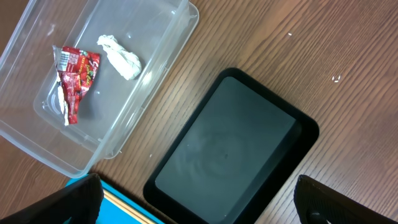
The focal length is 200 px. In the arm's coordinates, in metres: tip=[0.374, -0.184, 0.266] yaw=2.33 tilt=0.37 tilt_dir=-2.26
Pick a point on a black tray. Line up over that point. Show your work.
Black tray: pixel (230, 149)
Spot straight below the gripper: (205, 121)
Gap right in the image ≈ 0.046 m
Gap up in the image ≈ -0.052 m
Image right, in the arm's axes = (cos(yaw), sin(yaw)) = (cos(2.33), sin(2.33)) = (-0.688, 0.725)
Image up, in the arm's axes = (-sin(yaw), cos(yaw)) = (-0.725, -0.688)
Move = gap right × image right + gap up × image up = 0.046 × (-0.688, 0.725) + (-0.052) × (-0.725, -0.688) = (0.006, 0.069) m
Target = tip + move = (0.374, -0.184) + (0.006, 0.069) = (0.380, -0.115) m
Distance to move = √(0.006² + 0.069²) = 0.069 m
Lined up already (within 0.02 m)? 0.069 ≥ 0.02, so no
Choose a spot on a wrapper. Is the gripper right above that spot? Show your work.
Wrapper: pixel (77, 77)
Spot straight below the gripper: (205, 121)
Gap right in the image ≈ -0.223 m
Gap up in the image ≈ 0.076 m
Image right, in the arm's axes = (cos(yaw), sin(yaw)) = (cos(2.33), sin(2.33)) = (-0.688, 0.725)
Image up, in the arm's axes = (-sin(yaw), cos(yaw)) = (-0.725, -0.688)
Move = gap right × image right + gap up × image up = -0.223 × (-0.688, 0.725) + 0.076 × (-0.725, -0.688) = (0.098, -0.214) m
Target = tip + move = (0.374, -0.184) + (0.098, -0.214) = (0.472, -0.398) m
Distance to move = √(0.098² + (-0.214)²) = 0.235 m
Lined up (within 0.02 m)? 0.235 ≥ 0.02, so no
